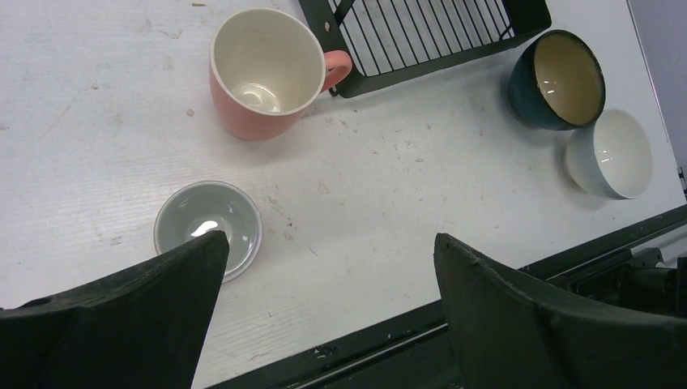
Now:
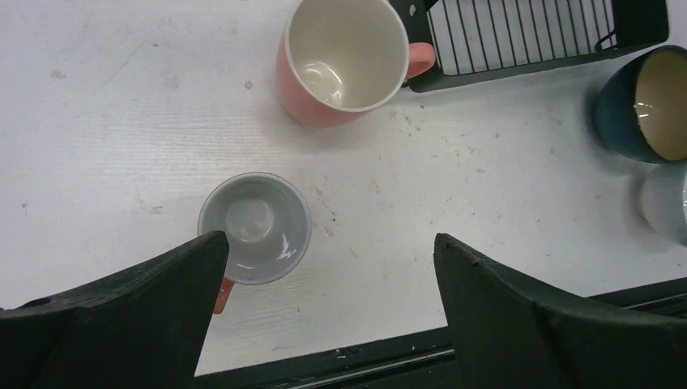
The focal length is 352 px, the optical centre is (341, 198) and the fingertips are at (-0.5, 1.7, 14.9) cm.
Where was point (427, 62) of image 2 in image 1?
[346, 67]
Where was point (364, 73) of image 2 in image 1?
[292, 83]
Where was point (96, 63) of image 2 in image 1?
[39, 111]
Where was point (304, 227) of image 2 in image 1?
[258, 232]
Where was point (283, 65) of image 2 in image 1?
[214, 85]
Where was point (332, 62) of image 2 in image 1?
[263, 81]
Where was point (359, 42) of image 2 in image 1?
[281, 57]
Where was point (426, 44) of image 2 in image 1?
[341, 52]
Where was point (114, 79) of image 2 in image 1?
[59, 124]
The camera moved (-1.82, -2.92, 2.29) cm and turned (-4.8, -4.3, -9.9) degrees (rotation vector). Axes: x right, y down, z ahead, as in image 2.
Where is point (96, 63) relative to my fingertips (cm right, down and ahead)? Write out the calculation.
In image 1: (39, 111)
Lens distortion: small
With the camera's turn undone = (39, 111) rotated by (4.8, 4.3, 9.9) degrees = (95, 38)
Parallax in y = 38 - 63 = -25 px
Pixels from centre = 38 - 198 = -160 px
Depth = (focal length * move down - pixels from centre * move ahead) / parallax = (352 * (-2.92) - (-160) * 2.29) / (-25) = (-1027.84 - (-366.4)) / (-25) = -661.44 / (-25) = 26.5 cm
Right of the camera ~ -18.7 cm
Down from the camera ~ -10.4 cm
From the fingertips = (right, down, depth) - fingertips = (-18.7, -10.4, 26.5) - (-0.5, 1.7, 14.9) = (-18.2, -12.1, 11.6) cm
Between the fingers? no
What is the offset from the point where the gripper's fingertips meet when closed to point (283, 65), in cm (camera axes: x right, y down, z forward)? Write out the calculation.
In image 1: (214, 85)
Lens distortion: small
With the camera's turn undone = (214, 85) rotated by (4.8, 4.3, 9.9) degrees = (263, 36)
Parallax in y = 36 - 65 = -29 px
Pixels from centre = 36 - 198 = -162 px
Depth = (focal length * move down - pixels from centre * move ahead) / parallax = (352 * (-2.92) - (-162) * 2.29) / (-29) = (-1027.84 - (-370.98)) / (-29) = -656.86 / (-29) = 22.7 cm
Right of the camera = (x - centre x) * depth / focal length = (283 - 341) * 22.7 / 352 = -3.7 cm
Down from the camera = (y - centre y) * depth / focal length = (65 - 198) * 22.7 / 352 = -8.6 cm
From the fingertips = (right, down, depth) - fingertips = (-3.7, -8.6, 22.7) - (-0.5, 1.7, 14.9) = (-3.2, -10.3, 7.8) cm
Between the fingers? no
